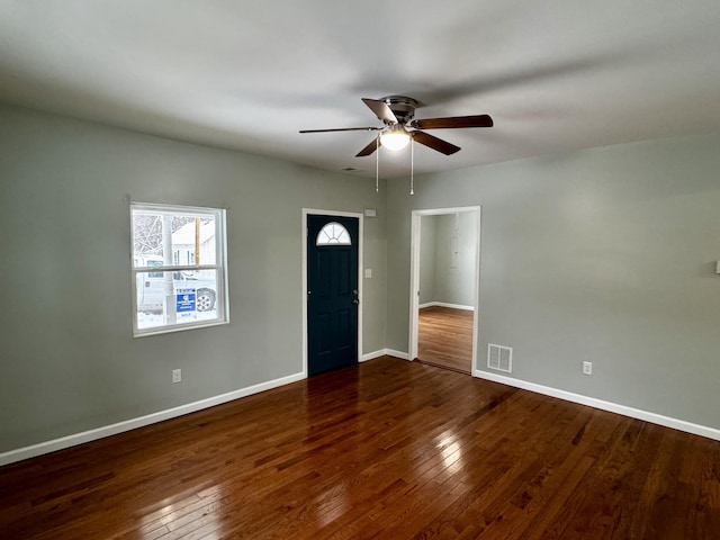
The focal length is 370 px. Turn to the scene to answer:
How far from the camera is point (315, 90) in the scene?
235cm

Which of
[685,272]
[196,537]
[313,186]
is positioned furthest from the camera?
[313,186]

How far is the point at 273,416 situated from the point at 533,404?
2.67 meters

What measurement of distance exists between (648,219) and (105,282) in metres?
4.85

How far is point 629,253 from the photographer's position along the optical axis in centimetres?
355

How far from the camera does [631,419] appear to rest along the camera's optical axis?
3.55 meters

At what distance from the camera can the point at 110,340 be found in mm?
3150

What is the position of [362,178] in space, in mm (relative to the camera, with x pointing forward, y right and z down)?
(5164, 39, -1274)

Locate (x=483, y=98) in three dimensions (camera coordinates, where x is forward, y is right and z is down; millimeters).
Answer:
(2461, 816, -1136)

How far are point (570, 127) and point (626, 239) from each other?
51.6 inches

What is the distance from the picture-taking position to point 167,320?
3.55m

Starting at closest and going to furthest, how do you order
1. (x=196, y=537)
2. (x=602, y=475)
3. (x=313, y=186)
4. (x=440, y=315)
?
1. (x=196, y=537)
2. (x=602, y=475)
3. (x=313, y=186)
4. (x=440, y=315)

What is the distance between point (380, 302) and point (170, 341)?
9.65 feet

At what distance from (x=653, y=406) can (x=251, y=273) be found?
416cm

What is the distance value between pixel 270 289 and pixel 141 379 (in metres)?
1.51

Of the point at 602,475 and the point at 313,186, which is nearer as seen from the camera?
the point at 602,475

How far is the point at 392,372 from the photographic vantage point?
15.9 feet

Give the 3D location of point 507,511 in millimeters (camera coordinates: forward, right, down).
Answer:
(2305, 918, 1497)

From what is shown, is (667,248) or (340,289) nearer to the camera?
(667,248)

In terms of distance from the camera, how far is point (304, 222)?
451cm

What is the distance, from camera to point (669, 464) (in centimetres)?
282

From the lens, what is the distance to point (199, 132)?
3232mm

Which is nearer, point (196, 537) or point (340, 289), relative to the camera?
point (196, 537)
